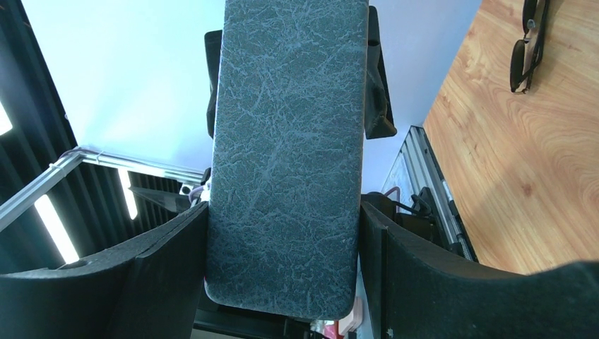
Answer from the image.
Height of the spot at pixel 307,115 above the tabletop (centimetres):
26.1
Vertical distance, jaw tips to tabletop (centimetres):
26.3
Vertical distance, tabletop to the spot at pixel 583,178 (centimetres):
0.0
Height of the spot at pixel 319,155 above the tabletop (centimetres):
25.3
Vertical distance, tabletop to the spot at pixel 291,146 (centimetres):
26.5
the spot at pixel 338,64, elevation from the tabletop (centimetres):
25.3
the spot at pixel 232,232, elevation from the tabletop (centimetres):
28.3
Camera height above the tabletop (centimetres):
26.2
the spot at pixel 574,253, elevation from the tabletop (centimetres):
0.0
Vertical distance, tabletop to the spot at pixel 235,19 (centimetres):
30.2
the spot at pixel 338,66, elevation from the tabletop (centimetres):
25.3
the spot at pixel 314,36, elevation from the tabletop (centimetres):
26.5
